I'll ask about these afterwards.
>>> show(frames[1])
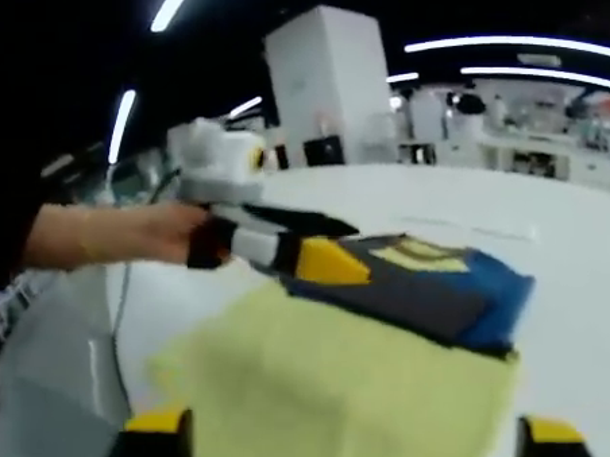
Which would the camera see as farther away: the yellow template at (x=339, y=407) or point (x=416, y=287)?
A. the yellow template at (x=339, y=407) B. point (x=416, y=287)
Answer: B. point (x=416, y=287)
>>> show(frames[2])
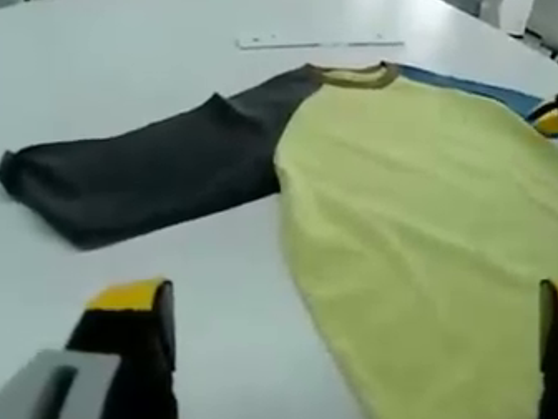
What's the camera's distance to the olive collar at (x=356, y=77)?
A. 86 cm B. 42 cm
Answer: B. 42 cm
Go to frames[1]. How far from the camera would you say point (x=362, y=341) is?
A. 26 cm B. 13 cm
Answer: A. 26 cm
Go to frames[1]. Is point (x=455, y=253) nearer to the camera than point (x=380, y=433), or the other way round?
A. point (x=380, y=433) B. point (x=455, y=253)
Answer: A. point (x=380, y=433)
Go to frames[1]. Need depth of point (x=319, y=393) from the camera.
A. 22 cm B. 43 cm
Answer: A. 22 cm
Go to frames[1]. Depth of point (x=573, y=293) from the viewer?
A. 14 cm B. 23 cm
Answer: B. 23 cm
